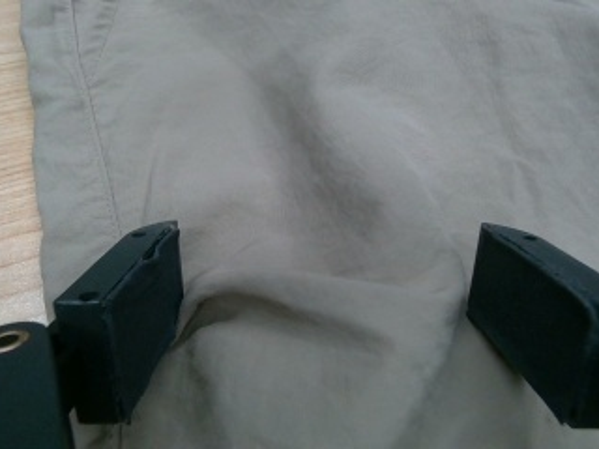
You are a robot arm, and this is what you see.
1. What's the length of the vector from the surface at [302, 184] to the surface at [276, 242] in mm?
22 mm
2. Is it more than 300 mm from the camera to the surface at [146, 88]? Yes or no?
No
3. Order the surface at [302, 184] and the surface at [343, 287] by distance to the camera: which is closest?
The surface at [343, 287]
